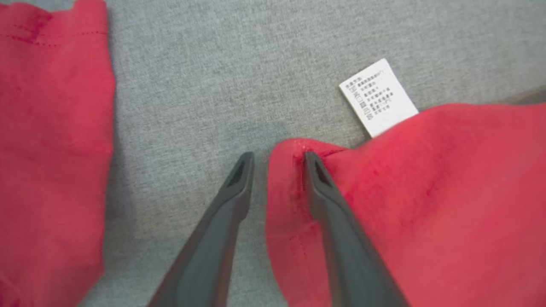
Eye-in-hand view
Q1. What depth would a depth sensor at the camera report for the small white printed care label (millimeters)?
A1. 105 mm

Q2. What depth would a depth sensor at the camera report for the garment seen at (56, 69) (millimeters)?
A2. 94 mm

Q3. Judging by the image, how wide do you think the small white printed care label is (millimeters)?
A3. 27 mm

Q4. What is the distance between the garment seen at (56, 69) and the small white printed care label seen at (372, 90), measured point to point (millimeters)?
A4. 154 mm

